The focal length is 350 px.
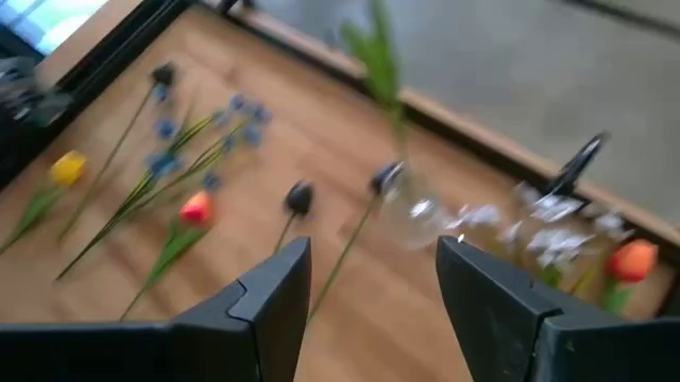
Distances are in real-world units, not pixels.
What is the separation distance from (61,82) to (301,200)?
54.0 cm

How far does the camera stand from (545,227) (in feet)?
1.31

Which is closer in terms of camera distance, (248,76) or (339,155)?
(339,155)

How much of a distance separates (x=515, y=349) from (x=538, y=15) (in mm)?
1755

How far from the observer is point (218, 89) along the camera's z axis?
57.0 cm

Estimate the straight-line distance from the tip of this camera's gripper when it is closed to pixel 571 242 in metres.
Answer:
0.32

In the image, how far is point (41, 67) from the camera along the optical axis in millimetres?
649

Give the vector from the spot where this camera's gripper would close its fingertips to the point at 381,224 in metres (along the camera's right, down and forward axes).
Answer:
(0.034, 0.024, 0.331)

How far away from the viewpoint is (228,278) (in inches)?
17.79

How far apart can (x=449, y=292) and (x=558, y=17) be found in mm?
1750

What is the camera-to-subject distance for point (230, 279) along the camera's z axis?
45.1 cm

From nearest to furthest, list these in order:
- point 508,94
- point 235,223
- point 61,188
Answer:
1. point 235,223
2. point 61,188
3. point 508,94

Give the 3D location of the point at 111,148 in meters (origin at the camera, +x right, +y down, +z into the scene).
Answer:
(-0.391, -0.072, 0.567)

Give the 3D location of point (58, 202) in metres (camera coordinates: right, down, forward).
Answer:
(-0.461, 0.017, 0.547)

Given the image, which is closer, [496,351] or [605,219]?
[496,351]

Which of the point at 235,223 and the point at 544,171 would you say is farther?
the point at 235,223

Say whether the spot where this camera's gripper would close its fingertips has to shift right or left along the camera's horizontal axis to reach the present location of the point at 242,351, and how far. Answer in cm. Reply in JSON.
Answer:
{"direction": "left", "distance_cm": 2.6}

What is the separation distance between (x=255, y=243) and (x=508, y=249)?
317mm

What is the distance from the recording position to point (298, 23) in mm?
625

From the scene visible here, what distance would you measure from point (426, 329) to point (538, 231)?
171 millimetres

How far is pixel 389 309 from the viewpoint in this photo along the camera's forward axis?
0.40 m

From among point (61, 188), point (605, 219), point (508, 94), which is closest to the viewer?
point (605, 219)

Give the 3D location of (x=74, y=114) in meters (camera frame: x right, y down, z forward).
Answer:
(-0.482, -0.137, 0.605)

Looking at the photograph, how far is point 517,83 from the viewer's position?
134.4 centimetres

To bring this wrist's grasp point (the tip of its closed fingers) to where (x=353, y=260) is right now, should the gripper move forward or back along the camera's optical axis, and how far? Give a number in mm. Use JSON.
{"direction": "forward", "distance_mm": 322}

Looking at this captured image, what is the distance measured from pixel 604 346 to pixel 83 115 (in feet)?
2.51

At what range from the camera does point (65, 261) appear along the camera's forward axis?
19.92 inches
